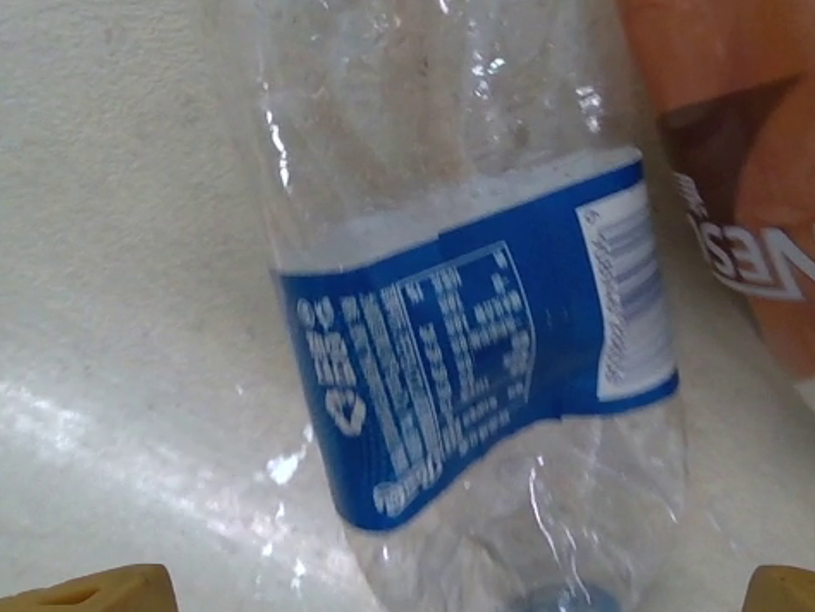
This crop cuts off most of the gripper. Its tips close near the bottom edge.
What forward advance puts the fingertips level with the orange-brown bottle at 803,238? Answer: around 2.1 cm
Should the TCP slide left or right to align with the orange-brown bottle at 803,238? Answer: right
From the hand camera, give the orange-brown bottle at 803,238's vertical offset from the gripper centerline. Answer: 4.5 cm up
